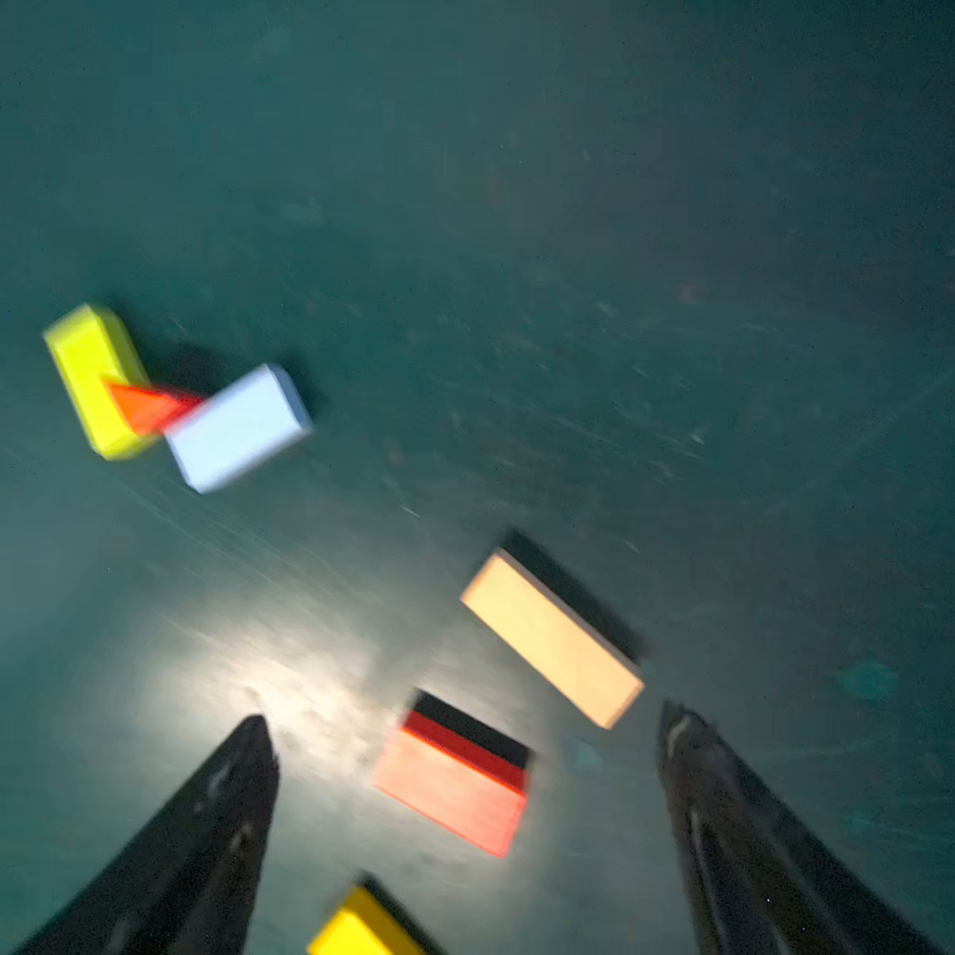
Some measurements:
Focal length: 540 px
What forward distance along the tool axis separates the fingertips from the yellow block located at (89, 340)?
about 19.7 cm
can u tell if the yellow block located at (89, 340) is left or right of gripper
left
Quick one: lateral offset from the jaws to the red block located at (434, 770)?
1.4 cm left
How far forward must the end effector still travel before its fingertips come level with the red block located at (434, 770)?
about 9.4 cm
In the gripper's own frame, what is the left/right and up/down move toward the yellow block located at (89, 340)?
18.5 cm left, 2.2 cm up
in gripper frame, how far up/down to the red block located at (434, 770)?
13.0 cm down
